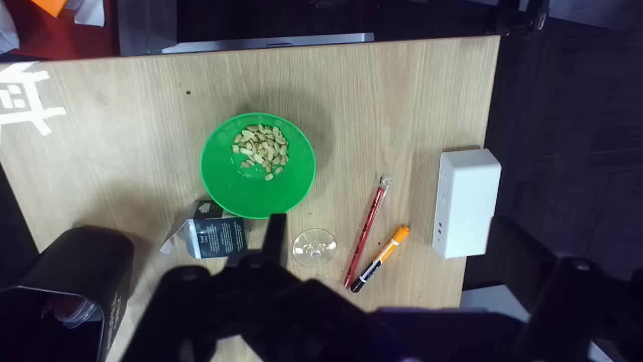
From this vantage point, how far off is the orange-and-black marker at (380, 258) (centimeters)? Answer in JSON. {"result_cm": 68.0}
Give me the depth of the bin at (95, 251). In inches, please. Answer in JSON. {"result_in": 20.2}
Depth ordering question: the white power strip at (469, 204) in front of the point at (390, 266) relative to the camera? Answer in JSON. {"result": true}
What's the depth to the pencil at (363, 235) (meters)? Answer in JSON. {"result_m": 0.662}
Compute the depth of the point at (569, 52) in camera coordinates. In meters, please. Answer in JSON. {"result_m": 1.430}
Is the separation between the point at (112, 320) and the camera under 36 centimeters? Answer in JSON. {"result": false}
